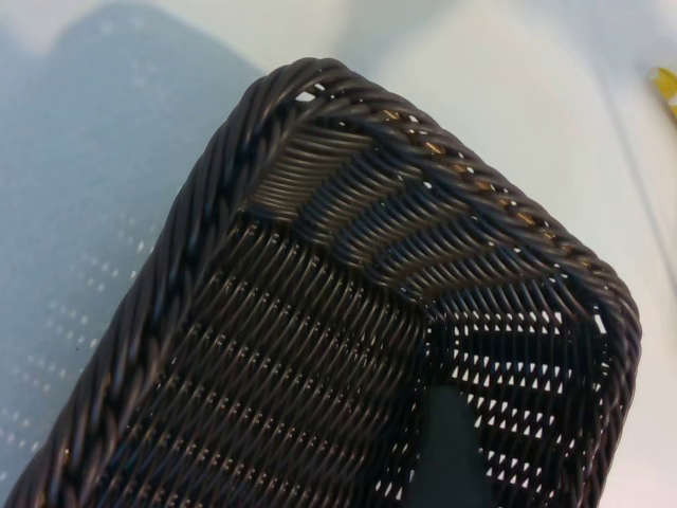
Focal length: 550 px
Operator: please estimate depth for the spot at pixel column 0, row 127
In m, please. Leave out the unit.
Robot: 0.12
